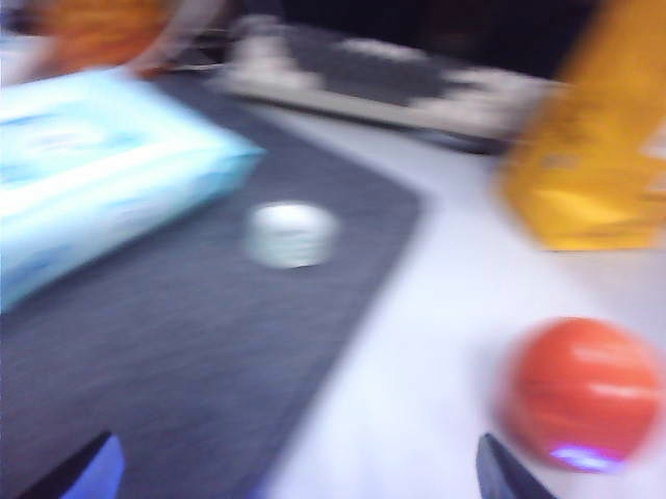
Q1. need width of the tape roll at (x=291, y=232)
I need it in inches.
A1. 2.4 inches.

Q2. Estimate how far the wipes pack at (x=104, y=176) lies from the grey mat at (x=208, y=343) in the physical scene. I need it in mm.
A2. 100 millimeters.

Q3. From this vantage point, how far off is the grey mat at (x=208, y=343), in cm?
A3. 22.6 centimeters.

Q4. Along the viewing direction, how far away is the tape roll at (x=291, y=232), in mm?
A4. 281 millimeters.

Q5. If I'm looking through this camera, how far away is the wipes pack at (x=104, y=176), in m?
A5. 0.238 meters.

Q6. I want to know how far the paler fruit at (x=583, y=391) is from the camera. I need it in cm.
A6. 21.4 centimeters.

